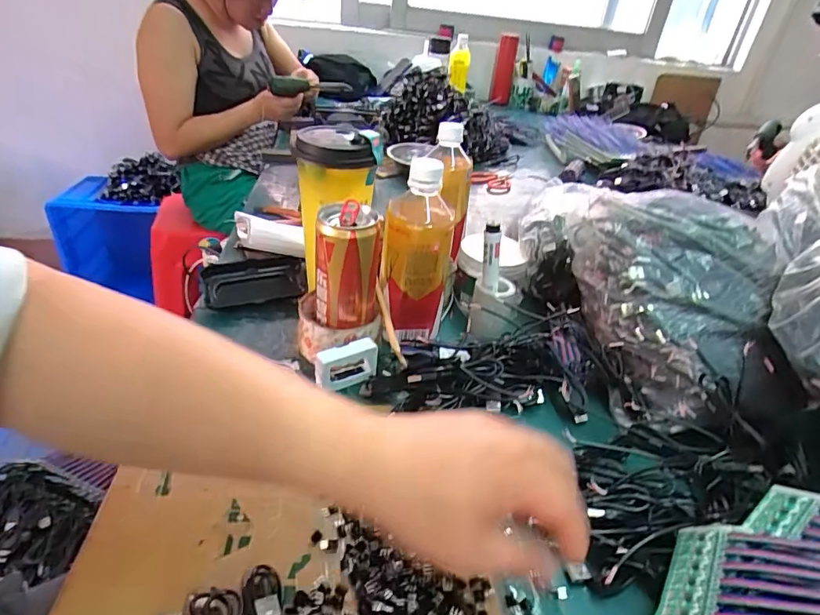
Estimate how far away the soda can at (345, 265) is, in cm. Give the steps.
Edge pixels: (349, 200), (346, 329)
Actual size ≈ 12.0 cm
Size in pixels = √((349 − 346)² + (329 − 200)²) = 129 px
Focal length ≈ 480 px
Depth = focal length × actual size / size in pixels = 480 × 12.0 / 129 = 44.7 cm
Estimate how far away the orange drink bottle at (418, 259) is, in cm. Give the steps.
Edge pixels: (424, 157), (411, 339)
Actual size ≈ 18.3 cm
Size in pixels = √((424 − 411)² + (339 − 157)²) = 182 px
Depth = focal length × actual size / size in pixels = 480 × 18.3 / 182 = 48.3 cm
